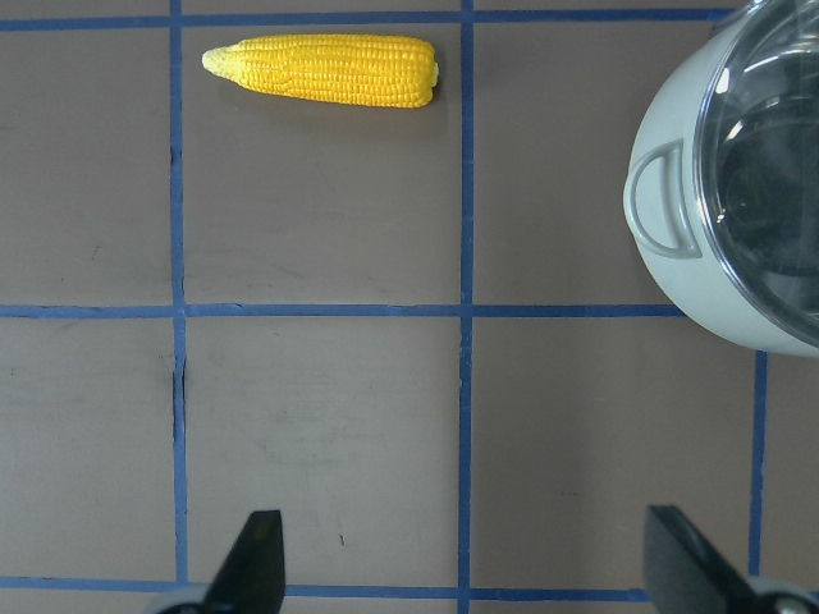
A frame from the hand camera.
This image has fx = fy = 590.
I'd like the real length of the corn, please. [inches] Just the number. 7.2
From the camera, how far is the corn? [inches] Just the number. 17.3
